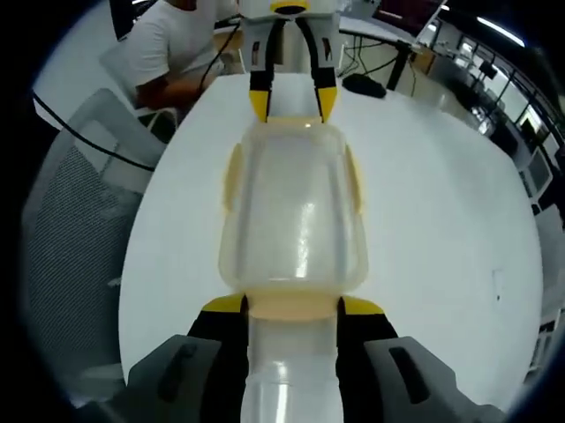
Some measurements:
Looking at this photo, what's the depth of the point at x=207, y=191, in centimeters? 20.7
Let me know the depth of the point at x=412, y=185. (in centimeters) 21.8
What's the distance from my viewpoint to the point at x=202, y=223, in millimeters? 190
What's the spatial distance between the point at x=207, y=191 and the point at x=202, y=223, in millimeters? 41
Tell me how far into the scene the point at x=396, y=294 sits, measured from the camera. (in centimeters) 16.0
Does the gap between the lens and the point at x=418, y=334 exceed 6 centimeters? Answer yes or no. yes
